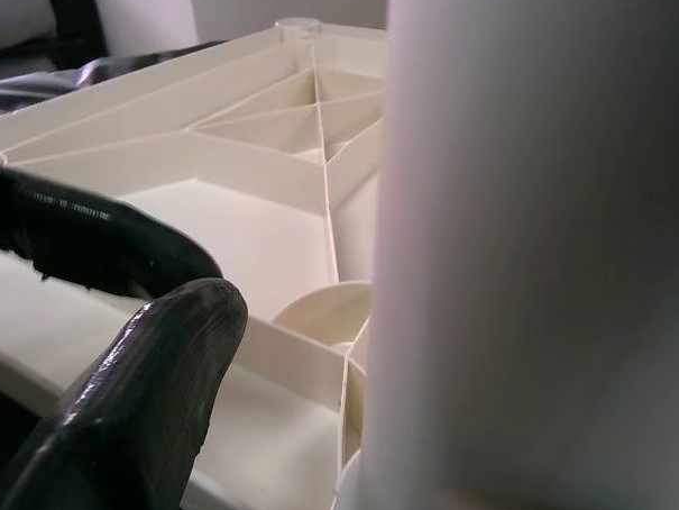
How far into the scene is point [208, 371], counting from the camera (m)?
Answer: ~0.075 metres
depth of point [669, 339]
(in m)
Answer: ~0.053 metres
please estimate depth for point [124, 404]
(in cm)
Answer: ~5.9 centimetres
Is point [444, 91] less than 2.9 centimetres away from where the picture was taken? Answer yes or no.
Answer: no
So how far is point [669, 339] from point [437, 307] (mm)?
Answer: ~27 millimetres
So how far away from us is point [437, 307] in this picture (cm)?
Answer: ~6.1 centimetres
